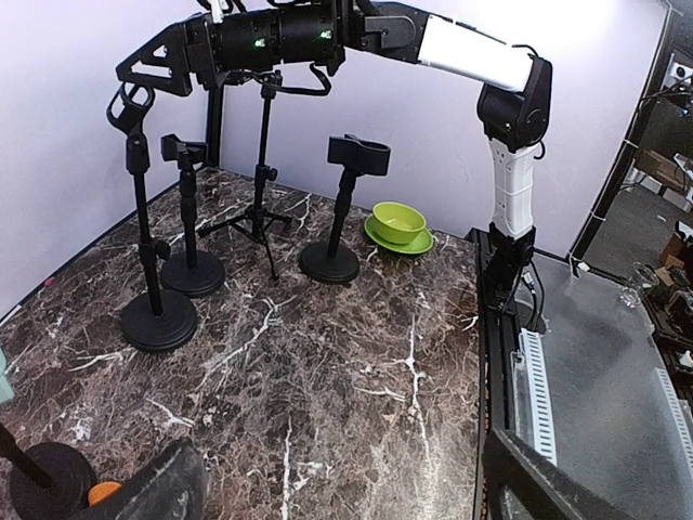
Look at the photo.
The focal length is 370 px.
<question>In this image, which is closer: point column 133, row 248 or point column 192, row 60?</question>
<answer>Point column 192, row 60.</answer>
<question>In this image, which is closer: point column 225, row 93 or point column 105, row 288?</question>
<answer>Point column 105, row 288.</answer>
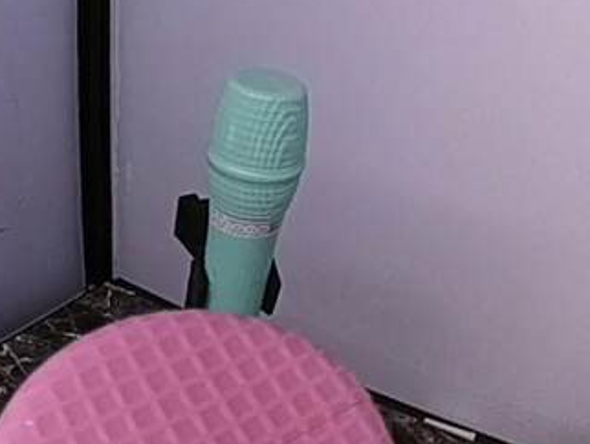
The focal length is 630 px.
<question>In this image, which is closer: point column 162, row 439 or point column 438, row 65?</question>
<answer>Point column 162, row 439.</answer>
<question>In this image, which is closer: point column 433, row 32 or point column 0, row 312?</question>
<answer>Point column 433, row 32.</answer>
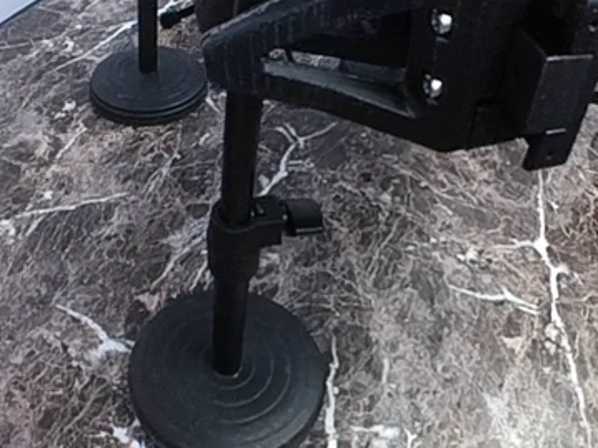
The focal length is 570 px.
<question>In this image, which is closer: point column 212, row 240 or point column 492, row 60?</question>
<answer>Point column 492, row 60.</answer>
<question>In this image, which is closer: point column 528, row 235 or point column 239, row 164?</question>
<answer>Point column 239, row 164.</answer>
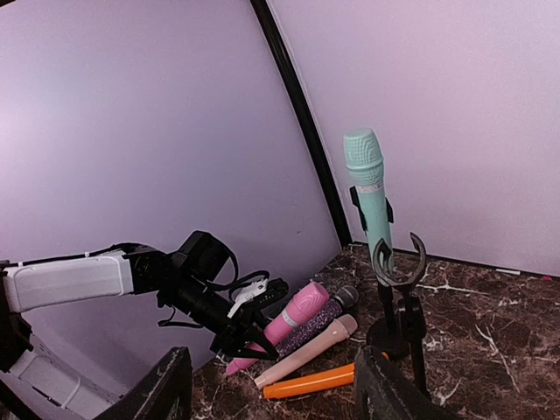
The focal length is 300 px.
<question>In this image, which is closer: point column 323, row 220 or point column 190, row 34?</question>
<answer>Point column 190, row 34.</answer>
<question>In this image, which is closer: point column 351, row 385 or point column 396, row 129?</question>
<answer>Point column 351, row 385.</answer>
